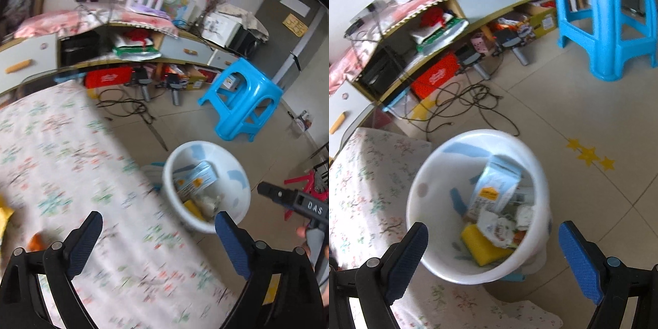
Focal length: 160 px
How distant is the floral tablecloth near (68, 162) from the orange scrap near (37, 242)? 4.8 in.
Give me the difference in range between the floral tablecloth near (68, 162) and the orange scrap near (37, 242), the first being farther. 3.1 in.
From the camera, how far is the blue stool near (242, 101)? 28.6 in.
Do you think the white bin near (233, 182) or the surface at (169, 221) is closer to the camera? The surface at (169, 221).
